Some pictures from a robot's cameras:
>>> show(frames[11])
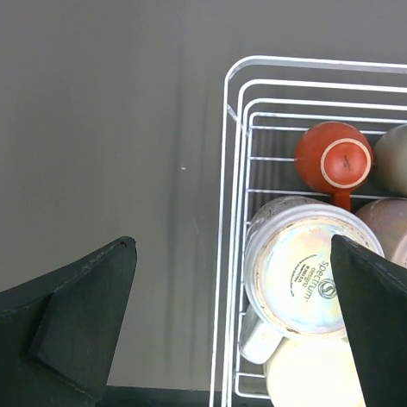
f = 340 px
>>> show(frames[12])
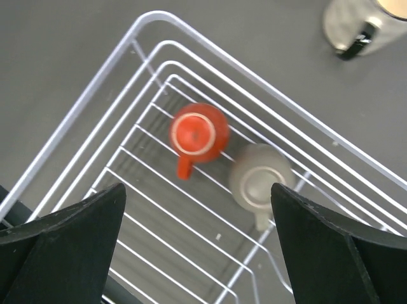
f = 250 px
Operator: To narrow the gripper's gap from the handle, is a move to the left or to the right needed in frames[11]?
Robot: right
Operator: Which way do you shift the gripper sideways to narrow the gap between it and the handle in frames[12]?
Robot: right
